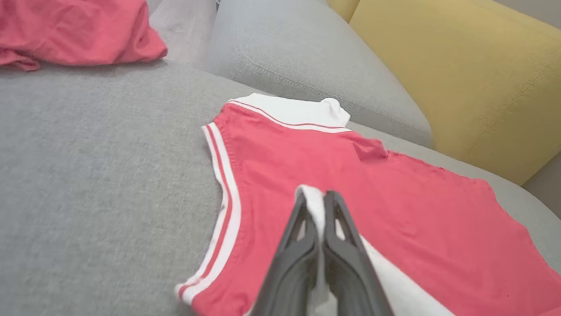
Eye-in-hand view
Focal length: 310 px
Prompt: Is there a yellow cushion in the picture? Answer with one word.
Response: Yes

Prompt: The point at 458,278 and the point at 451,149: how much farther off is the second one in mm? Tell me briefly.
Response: Around 515 millimetres, I think.

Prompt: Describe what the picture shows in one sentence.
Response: A dark gripper reaches down to a red garment with white trim spread on a grey sofa, with grey and yellow cushions behind it and another piece of red fabric at the upper left.

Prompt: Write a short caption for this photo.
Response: A gripper holds part of a red and white garment lying on a grey sofa.

